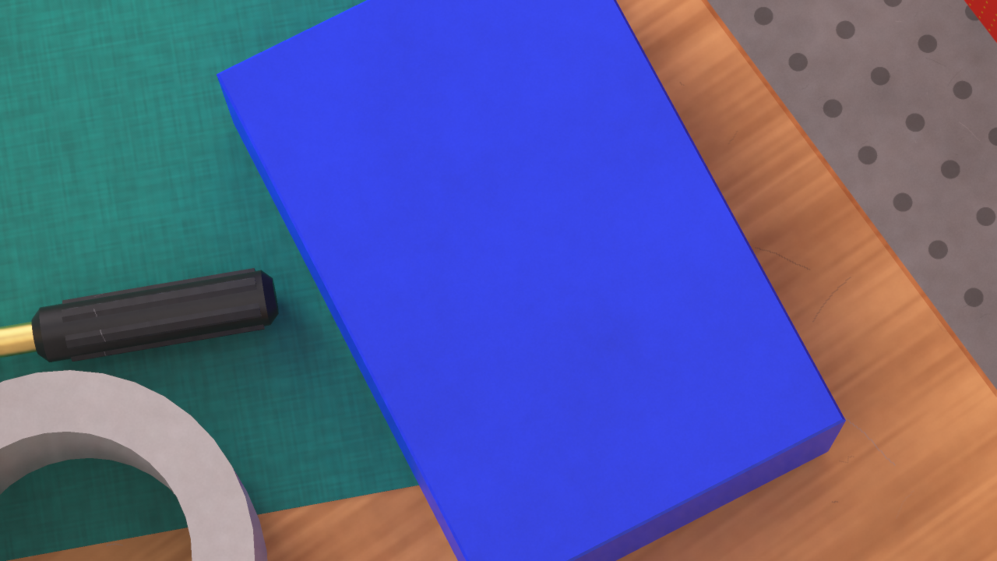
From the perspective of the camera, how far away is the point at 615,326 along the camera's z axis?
899mm

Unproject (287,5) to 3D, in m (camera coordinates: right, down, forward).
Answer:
(-0.067, -0.088, 0.980)

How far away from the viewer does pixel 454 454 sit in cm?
89.1

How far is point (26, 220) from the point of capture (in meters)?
0.966

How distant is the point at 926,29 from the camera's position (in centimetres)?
180.0

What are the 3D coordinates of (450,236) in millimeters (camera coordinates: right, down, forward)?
(-14, -13, 905)

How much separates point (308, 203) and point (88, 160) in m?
0.097

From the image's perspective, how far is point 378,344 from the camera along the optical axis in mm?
898

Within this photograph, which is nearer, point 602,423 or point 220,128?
point 602,423

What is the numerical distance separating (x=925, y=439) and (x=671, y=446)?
0.327 feet

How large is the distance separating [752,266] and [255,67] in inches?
6.27

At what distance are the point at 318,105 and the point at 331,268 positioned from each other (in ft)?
0.163

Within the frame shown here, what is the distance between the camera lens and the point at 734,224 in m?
0.905

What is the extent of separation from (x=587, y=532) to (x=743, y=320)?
3.05 inches

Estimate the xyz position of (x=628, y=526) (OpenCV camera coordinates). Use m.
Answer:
(0.038, 0.071, 0.886)

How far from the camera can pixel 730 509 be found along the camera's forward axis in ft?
3.096

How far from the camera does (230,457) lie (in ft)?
3.112

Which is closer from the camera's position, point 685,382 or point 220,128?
point 685,382

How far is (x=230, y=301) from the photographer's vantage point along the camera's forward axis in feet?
3.087

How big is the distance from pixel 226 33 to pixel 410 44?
0.086m
